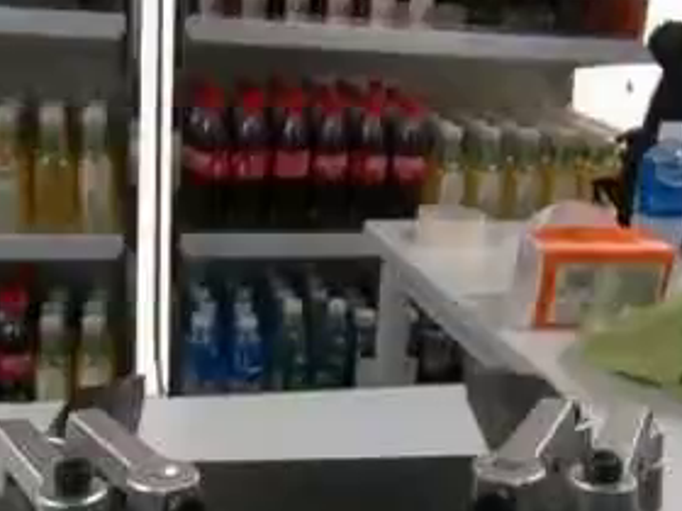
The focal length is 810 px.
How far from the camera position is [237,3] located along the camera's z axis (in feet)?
4.373

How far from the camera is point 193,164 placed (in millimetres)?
1325

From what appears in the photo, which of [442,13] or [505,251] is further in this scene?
[442,13]

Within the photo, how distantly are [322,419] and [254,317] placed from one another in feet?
2.748

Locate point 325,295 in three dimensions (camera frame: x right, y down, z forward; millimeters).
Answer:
(-31, 71, 1478)

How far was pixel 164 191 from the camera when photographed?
1.204 metres

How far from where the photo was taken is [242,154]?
4.447 ft

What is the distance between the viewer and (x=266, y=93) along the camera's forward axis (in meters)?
1.438

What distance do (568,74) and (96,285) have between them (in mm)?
1132

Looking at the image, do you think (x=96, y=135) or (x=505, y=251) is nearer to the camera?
(x=505, y=251)

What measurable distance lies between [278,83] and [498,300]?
2.611 ft

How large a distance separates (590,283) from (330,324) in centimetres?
67.2

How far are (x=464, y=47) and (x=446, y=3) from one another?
3.90 inches

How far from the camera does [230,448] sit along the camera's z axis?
1.843ft

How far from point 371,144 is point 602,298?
639mm

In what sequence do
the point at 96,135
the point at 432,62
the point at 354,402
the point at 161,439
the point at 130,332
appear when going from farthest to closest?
the point at 432,62, the point at 130,332, the point at 96,135, the point at 354,402, the point at 161,439

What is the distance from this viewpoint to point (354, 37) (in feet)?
4.406

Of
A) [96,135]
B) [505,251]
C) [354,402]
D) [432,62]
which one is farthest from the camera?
[432,62]

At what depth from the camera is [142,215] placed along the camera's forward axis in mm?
1212

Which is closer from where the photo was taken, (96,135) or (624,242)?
(624,242)

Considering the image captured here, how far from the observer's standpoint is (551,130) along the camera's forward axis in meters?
1.516

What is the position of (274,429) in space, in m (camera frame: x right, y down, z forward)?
(-0.050, 0.126, 0.593)

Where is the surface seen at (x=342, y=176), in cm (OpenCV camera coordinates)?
(0.0, -13.9, 140.4)
